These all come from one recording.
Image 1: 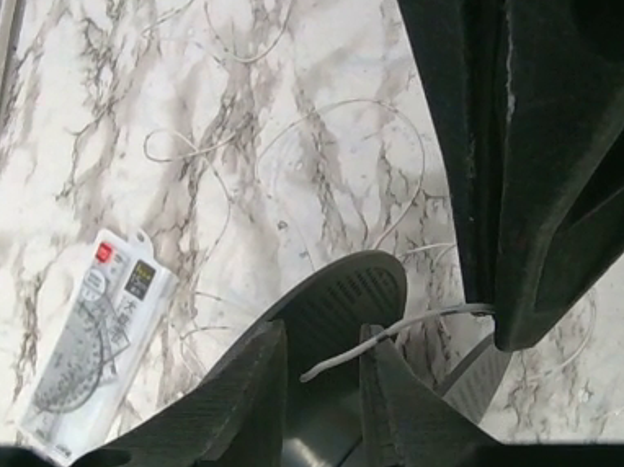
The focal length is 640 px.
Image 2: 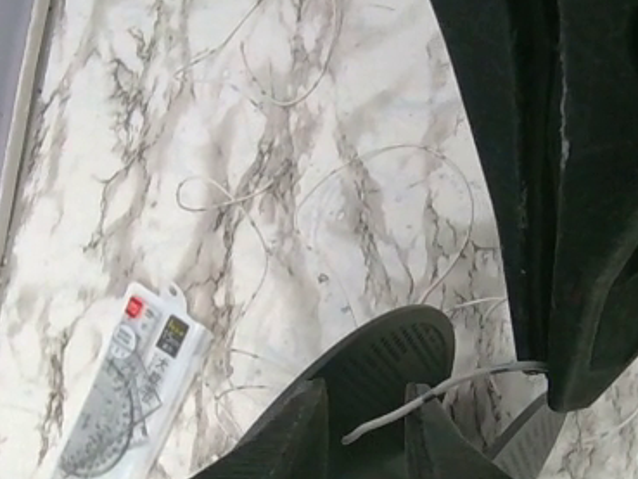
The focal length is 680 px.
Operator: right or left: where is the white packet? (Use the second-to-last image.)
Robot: left
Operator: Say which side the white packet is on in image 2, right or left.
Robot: left
